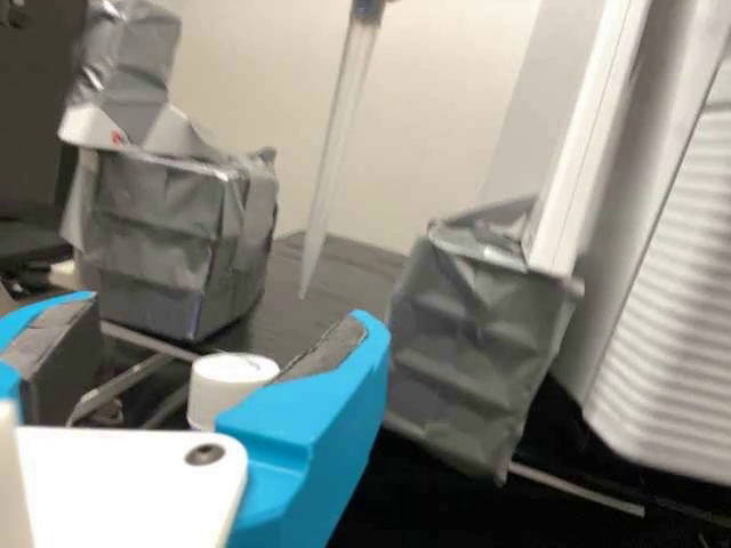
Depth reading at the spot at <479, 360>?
259 mm
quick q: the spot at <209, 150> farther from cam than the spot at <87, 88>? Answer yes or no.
yes
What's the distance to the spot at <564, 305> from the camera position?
243 mm
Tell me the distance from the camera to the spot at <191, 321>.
320 mm
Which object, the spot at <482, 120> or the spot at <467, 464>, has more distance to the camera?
the spot at <482, 120>
